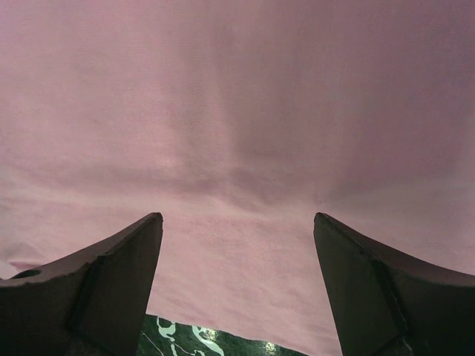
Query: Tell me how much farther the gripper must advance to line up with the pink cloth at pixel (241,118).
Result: Approx. 4.6 centimetres
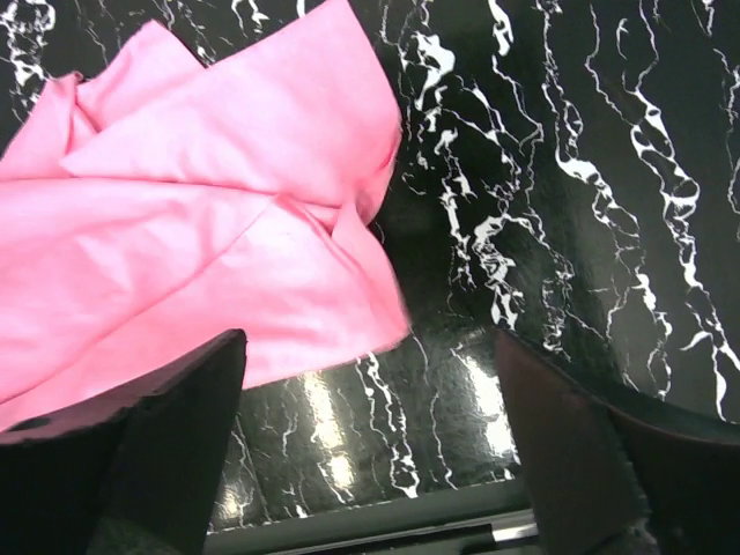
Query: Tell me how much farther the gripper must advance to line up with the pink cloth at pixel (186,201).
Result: Approx. 22.1 centimetres
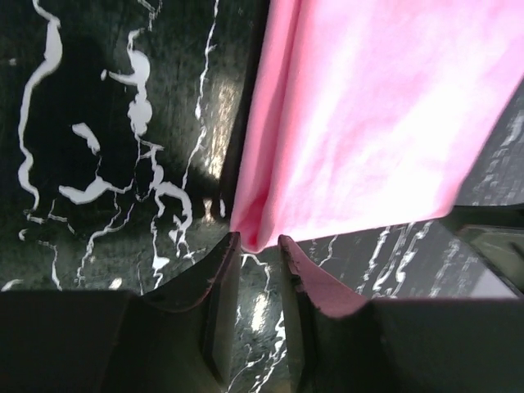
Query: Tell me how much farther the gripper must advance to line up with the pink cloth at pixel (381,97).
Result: Approx. 6.1 centimetres
